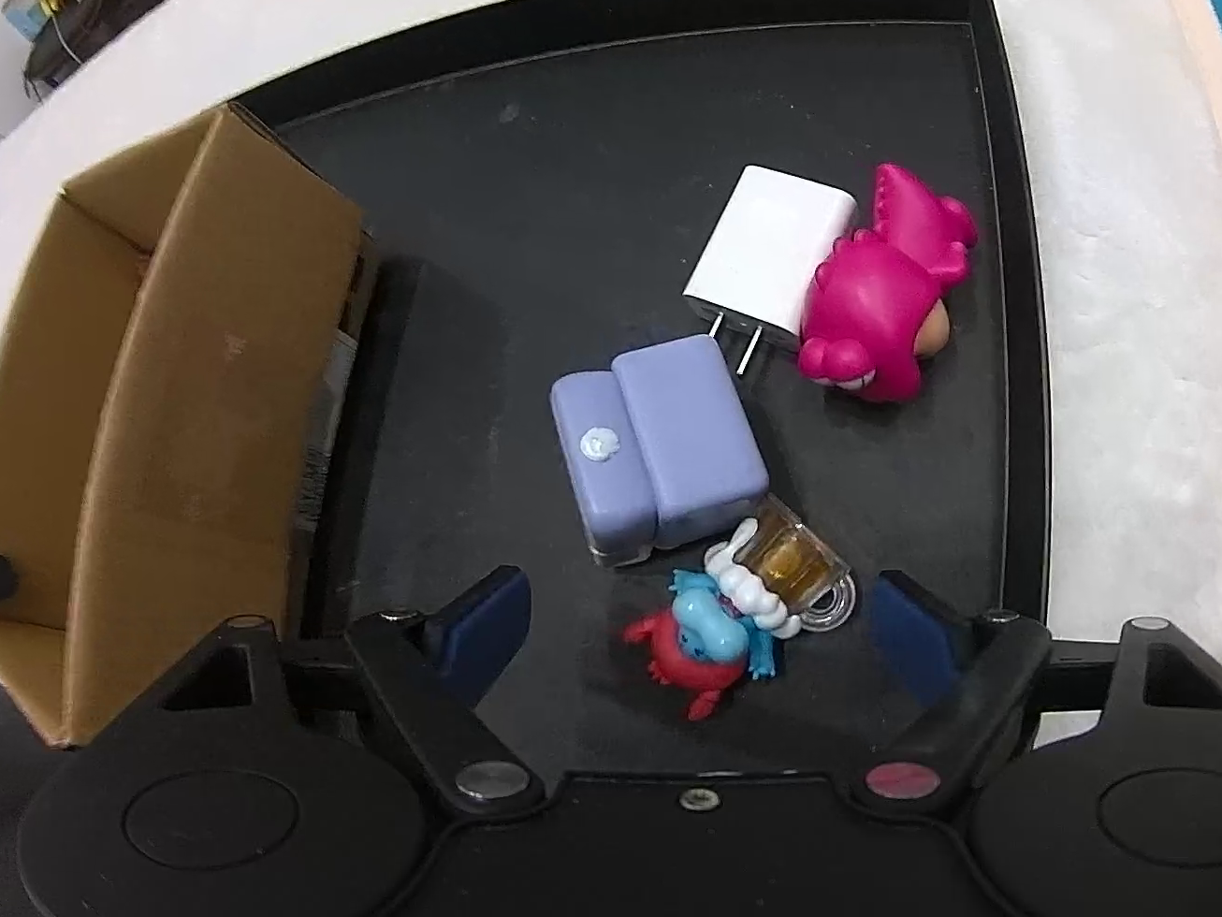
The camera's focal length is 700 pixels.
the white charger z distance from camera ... 19.9 cm
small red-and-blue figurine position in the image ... x=708, y=636
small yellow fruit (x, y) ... No small yellow fruit in view
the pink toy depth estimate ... 17.2 cm
